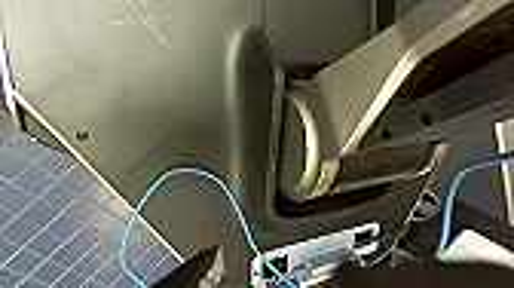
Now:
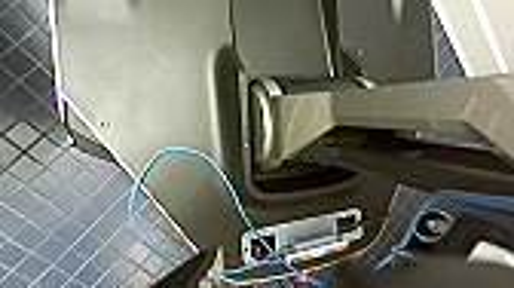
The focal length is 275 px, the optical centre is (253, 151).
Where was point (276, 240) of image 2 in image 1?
[289, 261]
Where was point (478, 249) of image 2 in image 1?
[463, 237]
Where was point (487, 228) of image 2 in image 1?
[474, 217]
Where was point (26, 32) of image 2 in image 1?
out of view
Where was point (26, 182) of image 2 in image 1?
out of view
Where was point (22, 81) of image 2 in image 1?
out of view
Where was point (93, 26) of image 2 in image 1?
out of view
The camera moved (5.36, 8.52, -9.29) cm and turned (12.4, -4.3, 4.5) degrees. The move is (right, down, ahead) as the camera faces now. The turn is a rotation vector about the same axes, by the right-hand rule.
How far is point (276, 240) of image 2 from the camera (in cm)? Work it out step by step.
In image 1: (289, 261)
Lens distortion: small
Without the rotation = (289, 261) rotated by (-12.4, 4.3, -4.5) degrees = (328, 336)
Parallax in y = 336 − 240 = 96 px
Pixels from centre = 336 − 151 = 185 px
Depth = (focal length × move down − pixels from centre × move ahead) ÷ parallax = (275 × 8.52 − 185 × (-9.29)) ÷ 96 = (2343 − (-1718.65)) ÷ 96 = 4061.65 ÷ 96 = 42.3 cm
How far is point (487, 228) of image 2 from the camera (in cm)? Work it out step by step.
In image 1: (474, 217)
Lens distortion: small
Without the rotation = (474, 217) rotated by (-12.4, 4.3, -4.5) degrees = (537, 270)
Parallax in x = 537 − 487 = 50 px
Pixels from centre = 537 − 253 = 284 px
Depth = (focal length × move right − pixels from centre × move ahead) ÷ parallax = (275 × 5.36 − 284 × (-9.29)) ÷ 50 = (1474 − (-2638.36)) ÷ 50 = 4112.36 ÷ 50 = 82.2 cm
